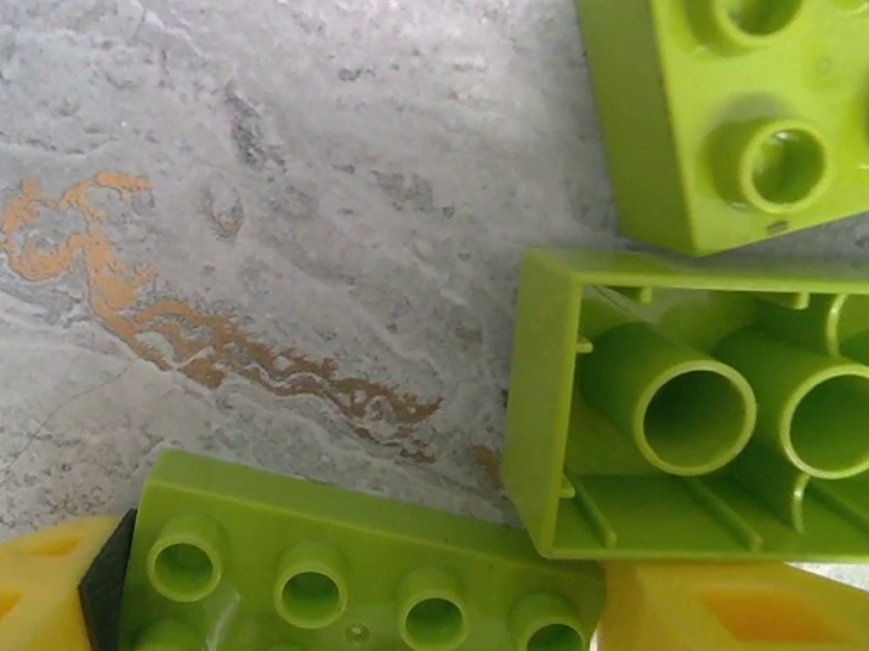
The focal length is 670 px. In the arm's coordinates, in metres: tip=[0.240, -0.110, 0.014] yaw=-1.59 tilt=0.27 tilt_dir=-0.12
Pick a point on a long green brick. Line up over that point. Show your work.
Long green brick: at (356, 602)
Going straight down, the gripper lands at: (356, 554)
Offset right in the image ~ -0.001 m
Offset up in the image ~ -0.001 m
Image right, in the arm's axes = (cos(yaw), sin(yaw)) = (cos(-1.59), sin(-1.59)) = (-0.019, -1.000)
Image up, in the arm's axes = (-sin(yaw), cos(yaw)) = (1.000, -0.019)
Move = offset right * image right + offset up * image up = -0.001 * (-0.019, -1.000) + (-0.001) * (1.000, -0.019) = (-0.001, 0.001) m
New position = tip + move = (0.240, -0.110) + (-0.001, 0.001) = (0.239, -0.109) m
Distance to move = sqrt((-0.001)**2 + 0.001**2) = 0.001 m
Already lined up (within 0.02 m)? 0.001 < 0.02, so yes
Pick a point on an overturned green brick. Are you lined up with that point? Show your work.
Overturned green brick: at (696, 403)
Going straight down, the gripper lands at: (356, 554)
Offset right in the image ~ 0.039 m
Offset up in the image ~ 0.026 m
Image right, in the arm's axes = (cos(yaw), sin(yaw)) = (cos(-1.59), sin(-1.59)) = (-0.019, -1.000)
Image up, in the arm's axes = (-sin(yaw), cos(yaw)) = (1.000, -0.019)
Move = offset right * image right + offset up * image up = 0.039 * (-0.019, -1.000) + 0.026 * (1.000, -0.019) = (0.025, -0.039) m
New position = tip + move = (0.240, -0.110) + (0.025, -0.039) = (0.265, -0.149) m
Distance to move = sqrt(0.025**2 + (-0.039)**2) = 0.046 m
Lined up (within 0.02 m)? 0.046 >= 0.02, so no
